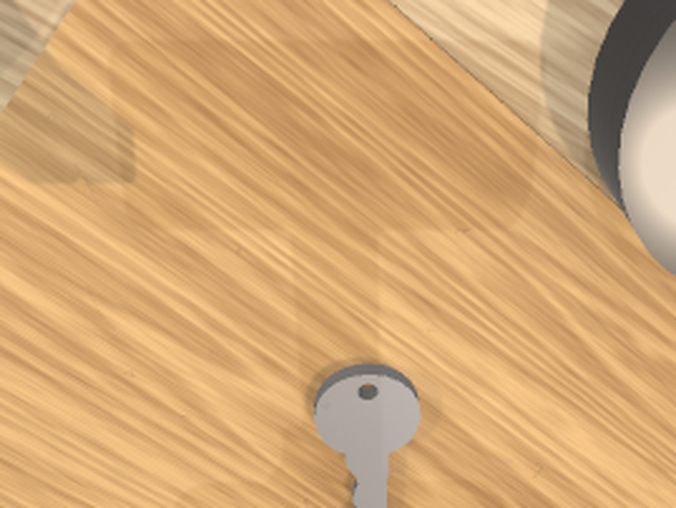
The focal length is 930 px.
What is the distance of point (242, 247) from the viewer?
0.167 m

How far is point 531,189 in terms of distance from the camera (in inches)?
6.41

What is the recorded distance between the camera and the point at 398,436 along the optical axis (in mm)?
184

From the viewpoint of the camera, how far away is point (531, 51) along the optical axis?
152 millimetres

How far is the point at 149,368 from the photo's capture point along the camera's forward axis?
0.179 m

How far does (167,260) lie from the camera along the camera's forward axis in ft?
0.550

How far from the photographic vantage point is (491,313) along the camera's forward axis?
175 millimetres
